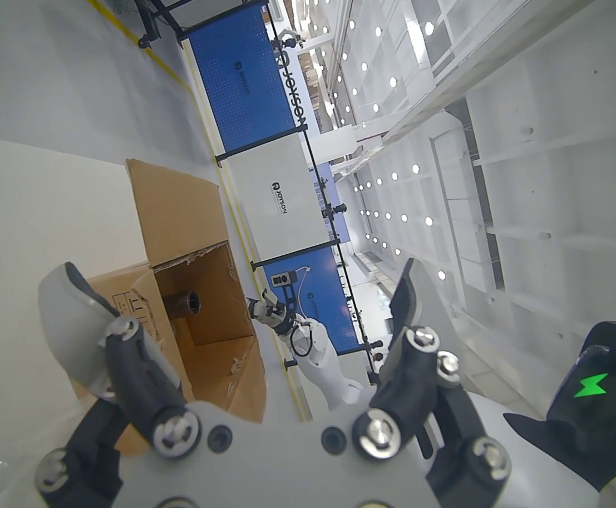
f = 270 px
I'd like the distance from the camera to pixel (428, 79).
4827 mm
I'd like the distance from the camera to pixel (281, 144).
3069 mm
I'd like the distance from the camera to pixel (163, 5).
2410 mm
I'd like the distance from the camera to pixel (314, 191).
3171 mm
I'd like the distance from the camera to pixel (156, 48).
2267 mm
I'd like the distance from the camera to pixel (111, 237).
426 mm
